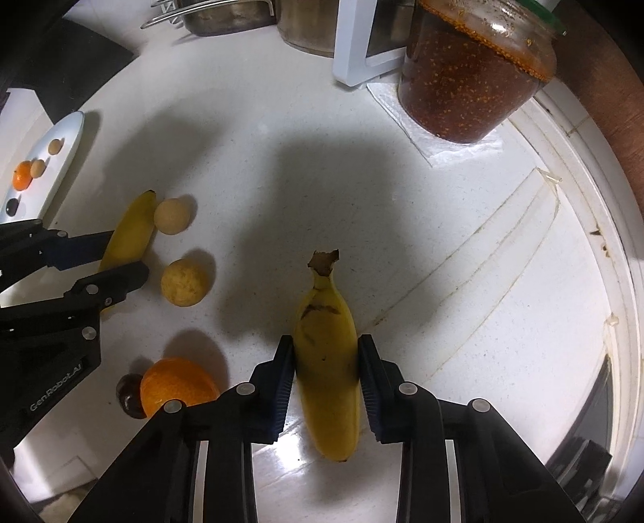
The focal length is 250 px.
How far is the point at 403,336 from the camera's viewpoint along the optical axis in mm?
134

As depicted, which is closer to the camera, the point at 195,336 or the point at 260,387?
the point at 260,387

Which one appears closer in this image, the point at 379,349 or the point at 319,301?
the point at 319,301

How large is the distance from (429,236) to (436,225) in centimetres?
1.1

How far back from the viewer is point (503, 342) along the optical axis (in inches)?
5.38

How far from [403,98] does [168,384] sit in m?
0.243

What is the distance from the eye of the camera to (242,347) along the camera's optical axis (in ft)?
0.421

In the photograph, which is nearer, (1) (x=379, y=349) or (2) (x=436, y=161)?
(1) (x=379, y=349)

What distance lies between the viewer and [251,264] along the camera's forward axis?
0.136 meters

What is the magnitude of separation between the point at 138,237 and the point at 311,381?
0.422 feet

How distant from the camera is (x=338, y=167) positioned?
150mm

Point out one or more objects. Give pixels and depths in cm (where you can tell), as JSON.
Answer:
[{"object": "small dark fruit", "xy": [130, 396], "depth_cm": 9.8}, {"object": "white upright stand", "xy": [354, 44]}]

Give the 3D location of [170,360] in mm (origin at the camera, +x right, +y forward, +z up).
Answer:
(-79, 103, -43)

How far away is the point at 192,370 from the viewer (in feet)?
0.342

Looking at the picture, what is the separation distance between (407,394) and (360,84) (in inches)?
8.77

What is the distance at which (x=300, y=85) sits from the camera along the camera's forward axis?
0.538ft

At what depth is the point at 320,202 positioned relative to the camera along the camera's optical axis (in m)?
0.145

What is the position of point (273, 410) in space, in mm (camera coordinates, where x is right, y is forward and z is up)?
(-17, 71, -43)
